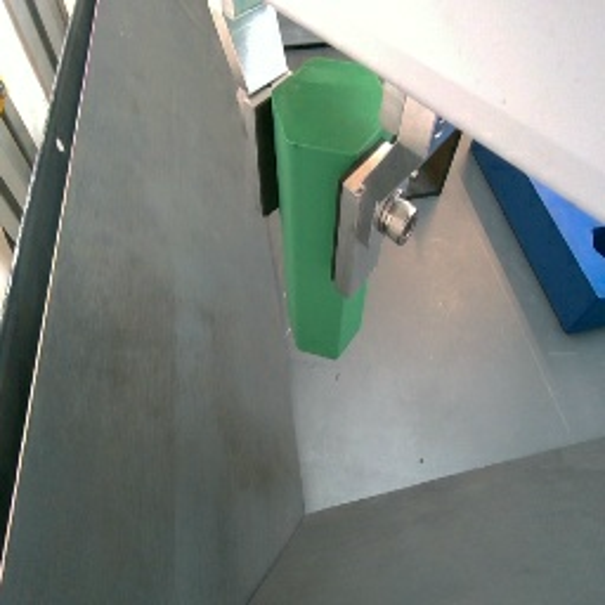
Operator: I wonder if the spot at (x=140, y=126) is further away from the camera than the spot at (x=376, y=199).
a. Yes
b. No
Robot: a
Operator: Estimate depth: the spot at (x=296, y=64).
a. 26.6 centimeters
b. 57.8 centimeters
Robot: b
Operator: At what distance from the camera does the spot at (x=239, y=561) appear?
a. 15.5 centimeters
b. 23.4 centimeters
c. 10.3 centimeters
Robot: b
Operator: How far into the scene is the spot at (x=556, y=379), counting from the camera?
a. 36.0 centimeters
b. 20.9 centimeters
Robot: a
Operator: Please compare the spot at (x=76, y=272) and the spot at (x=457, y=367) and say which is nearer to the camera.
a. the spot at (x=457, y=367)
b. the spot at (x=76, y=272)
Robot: b
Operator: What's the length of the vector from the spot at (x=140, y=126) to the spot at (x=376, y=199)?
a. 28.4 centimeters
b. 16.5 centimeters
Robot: a
